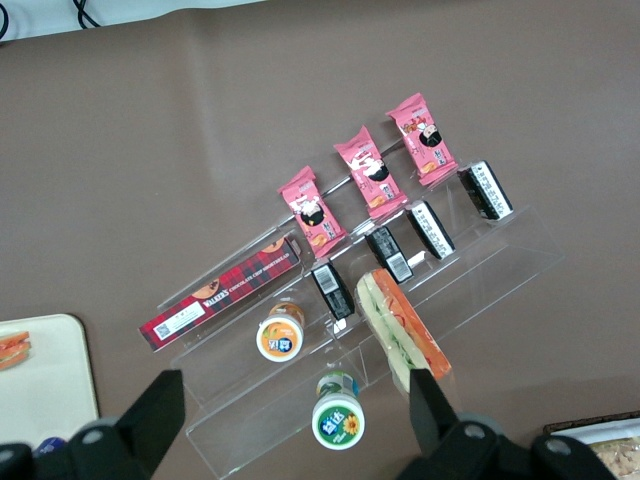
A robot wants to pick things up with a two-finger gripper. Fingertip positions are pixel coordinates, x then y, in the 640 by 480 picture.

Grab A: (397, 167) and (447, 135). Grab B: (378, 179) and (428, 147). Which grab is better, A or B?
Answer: A

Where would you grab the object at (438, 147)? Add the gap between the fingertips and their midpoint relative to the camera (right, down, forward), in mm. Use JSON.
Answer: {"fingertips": [[396, 162], [444, 131]], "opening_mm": 85, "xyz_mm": [142, -138, 570]}

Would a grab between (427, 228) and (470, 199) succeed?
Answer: No

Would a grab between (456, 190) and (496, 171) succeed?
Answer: Yes

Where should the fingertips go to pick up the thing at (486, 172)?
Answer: [[456, 198], [504, 177]]

